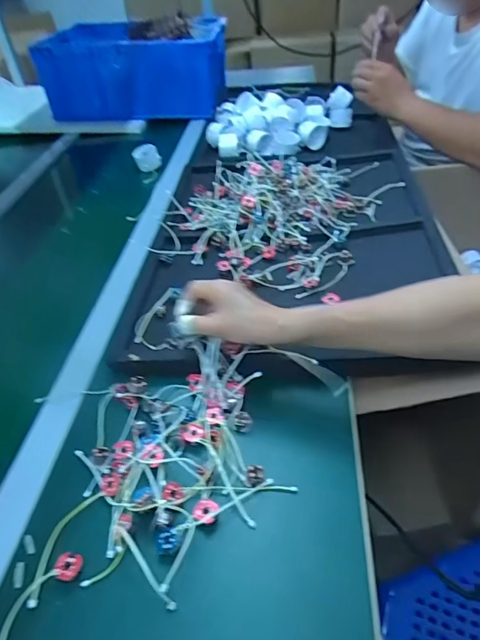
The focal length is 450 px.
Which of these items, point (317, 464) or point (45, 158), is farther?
point (45, 158)

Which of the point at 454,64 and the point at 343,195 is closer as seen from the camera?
the point at 343,195

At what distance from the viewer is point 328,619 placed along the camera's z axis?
35.8 cm

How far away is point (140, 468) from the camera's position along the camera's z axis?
41.1 cm

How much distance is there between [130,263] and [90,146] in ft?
2.512

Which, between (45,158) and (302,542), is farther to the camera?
(45,158)

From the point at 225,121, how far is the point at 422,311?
796 millimetres

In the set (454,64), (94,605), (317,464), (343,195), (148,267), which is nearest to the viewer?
(94,605)

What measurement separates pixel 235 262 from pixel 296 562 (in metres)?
0.388

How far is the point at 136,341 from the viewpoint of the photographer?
1.793ft

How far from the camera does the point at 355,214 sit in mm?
738

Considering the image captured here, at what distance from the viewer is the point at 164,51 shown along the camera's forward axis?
109.5 cm

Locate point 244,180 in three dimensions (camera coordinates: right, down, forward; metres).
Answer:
(0.007, -0.253, 0.811)

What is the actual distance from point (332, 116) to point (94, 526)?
99.3 centimetres

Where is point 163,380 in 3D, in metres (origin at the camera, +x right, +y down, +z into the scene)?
(-0.088, 0.069, 0.507)

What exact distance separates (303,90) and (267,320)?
115.3 centimetres

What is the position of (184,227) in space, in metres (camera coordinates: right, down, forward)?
(-0.089, -0.148, 0.717)

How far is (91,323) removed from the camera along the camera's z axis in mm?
678

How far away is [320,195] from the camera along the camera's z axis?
29.84 inches

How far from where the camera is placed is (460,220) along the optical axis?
3.127 ft

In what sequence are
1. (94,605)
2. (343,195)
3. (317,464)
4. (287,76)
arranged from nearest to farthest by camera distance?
(94,605)
(317,464)
(343,195)
(287,76)

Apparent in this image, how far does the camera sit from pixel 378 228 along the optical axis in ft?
2.227

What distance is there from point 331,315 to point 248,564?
0.225 m
